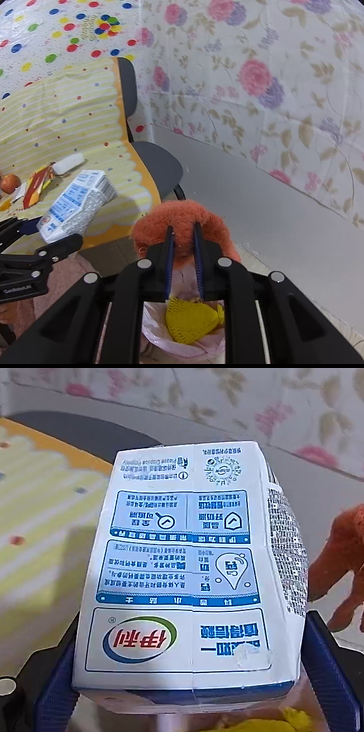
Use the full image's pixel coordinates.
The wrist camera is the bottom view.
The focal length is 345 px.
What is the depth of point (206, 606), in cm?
10.2
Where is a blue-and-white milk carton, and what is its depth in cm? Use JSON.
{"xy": [191, 574], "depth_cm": 11.0}
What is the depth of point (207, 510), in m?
0.129
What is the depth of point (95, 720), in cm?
54.7
